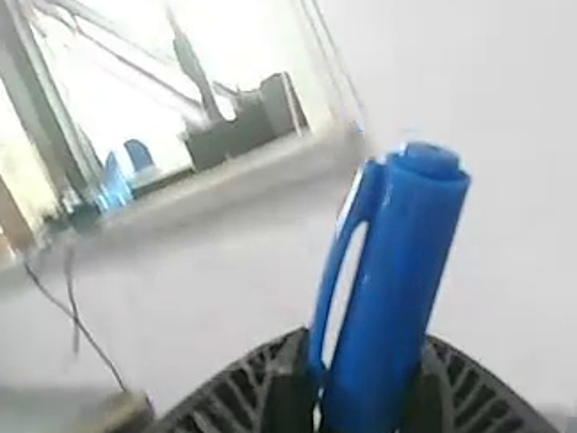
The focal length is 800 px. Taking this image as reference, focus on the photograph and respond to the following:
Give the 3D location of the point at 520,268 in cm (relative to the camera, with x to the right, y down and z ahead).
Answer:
(18.4, 4.2, 62.4)

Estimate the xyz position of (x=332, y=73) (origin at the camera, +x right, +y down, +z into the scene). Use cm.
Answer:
(3.9, -13.1, 73.6)

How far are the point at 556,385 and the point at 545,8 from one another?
11.95 inches

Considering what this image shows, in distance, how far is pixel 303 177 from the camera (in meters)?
0.829

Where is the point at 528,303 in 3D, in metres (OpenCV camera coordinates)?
(0.192, 0.071, 0.631)

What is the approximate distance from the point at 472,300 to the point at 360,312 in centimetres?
58.4

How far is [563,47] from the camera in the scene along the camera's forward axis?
0.531m

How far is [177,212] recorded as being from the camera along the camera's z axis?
1.057 metres

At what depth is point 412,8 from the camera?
0.631m

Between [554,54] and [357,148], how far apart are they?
0.778 feet

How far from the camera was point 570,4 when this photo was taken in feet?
1.695

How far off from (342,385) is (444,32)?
532 mm

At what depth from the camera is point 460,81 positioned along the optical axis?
615 millimetres

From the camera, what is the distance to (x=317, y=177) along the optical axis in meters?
0.811

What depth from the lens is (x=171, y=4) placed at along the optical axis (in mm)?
1043

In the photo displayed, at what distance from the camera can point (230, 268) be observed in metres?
1.012

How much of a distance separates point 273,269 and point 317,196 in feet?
0.487

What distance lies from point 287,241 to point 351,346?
777 mm
